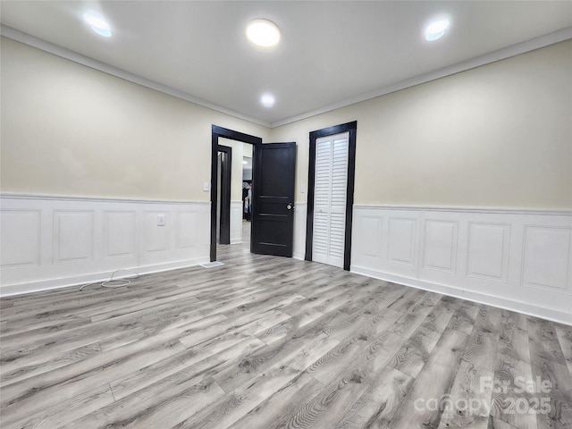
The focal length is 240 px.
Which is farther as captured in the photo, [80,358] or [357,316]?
[357,316]

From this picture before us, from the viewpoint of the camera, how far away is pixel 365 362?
1482mm

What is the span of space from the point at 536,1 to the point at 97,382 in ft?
12.8

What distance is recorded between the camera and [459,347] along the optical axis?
167 centimetres

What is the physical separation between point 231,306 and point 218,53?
8.67 ft

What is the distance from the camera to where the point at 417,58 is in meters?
2.55

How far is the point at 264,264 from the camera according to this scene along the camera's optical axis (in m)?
3.82

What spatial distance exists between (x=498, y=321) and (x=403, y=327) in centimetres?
92

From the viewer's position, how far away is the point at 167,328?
181 cm

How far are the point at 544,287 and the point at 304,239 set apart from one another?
2.96 metres

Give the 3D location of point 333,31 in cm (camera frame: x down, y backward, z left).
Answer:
(-169, -218, -44)

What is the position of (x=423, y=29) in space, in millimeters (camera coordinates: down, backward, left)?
(-1673, -2121, -1237)

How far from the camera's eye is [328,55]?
8.30 ft

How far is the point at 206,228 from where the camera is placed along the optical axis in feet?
12.6

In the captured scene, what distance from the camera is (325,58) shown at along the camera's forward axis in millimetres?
2578

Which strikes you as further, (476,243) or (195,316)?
(476,243)

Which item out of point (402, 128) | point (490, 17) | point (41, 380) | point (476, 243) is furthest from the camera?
point (402, 128)

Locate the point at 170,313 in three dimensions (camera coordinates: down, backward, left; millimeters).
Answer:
(865, -2059, 1013)

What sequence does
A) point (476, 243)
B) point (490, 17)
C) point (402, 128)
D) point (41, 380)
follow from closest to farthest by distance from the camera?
point (41, 380)
point (490, 17)
point (476, 243)
point (402, 128)

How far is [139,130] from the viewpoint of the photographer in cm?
312

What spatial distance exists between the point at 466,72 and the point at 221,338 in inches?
142

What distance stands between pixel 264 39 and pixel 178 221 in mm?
2600

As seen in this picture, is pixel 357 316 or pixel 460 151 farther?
pixel 460 151
